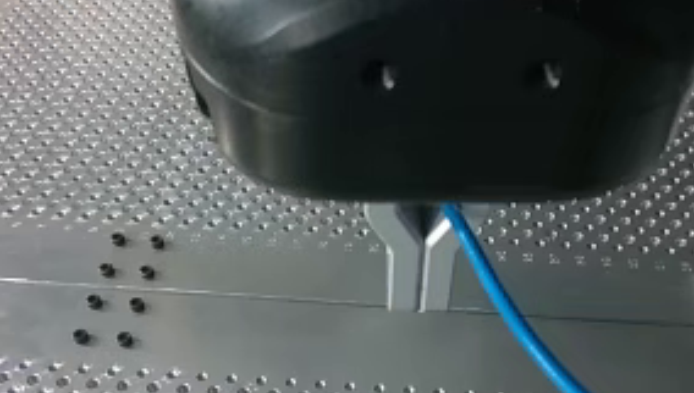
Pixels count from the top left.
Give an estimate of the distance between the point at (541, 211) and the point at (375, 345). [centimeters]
19.0 centimeters.
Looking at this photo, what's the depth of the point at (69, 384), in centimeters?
48.9 centimeters.
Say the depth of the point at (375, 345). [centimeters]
51.0 centimeters.
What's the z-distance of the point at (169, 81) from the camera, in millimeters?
719 millimeters.
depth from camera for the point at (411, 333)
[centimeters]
51.8 centimeters.
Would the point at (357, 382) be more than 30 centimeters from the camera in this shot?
Yep.
